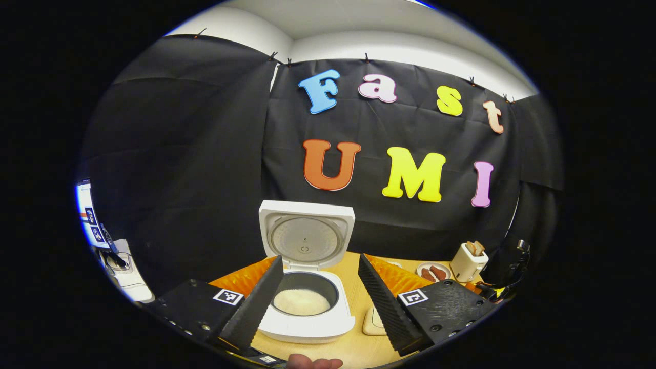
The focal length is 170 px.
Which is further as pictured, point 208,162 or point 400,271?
point 208,162

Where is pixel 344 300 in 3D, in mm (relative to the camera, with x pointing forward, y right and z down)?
(304, 39, 311)

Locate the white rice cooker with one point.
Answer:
(308, 312)

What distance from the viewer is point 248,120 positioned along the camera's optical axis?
77.1cm

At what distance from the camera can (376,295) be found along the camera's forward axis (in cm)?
9.0

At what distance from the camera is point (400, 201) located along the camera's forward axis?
0.778 meters

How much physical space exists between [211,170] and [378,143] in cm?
86.0

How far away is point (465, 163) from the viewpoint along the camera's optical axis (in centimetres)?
64.9

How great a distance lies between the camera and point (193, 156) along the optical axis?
554 mm

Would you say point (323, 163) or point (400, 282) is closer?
point (400, 282)

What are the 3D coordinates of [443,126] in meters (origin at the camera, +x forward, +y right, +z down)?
(0.665, 0.625, -0.374)

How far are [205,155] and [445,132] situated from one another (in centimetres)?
123.5

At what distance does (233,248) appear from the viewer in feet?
2.553

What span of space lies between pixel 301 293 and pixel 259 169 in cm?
77.3

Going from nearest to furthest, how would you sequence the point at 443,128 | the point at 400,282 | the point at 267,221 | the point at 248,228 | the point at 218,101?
the point at 400,282 < the point at 267,221 < the point at 218,101 < the point at 443,128 < the point at 248,228

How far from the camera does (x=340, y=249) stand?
0.397 metres

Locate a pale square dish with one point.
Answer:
[374, 322]

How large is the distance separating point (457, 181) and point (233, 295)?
98.8 cm

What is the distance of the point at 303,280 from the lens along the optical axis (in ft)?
1.334
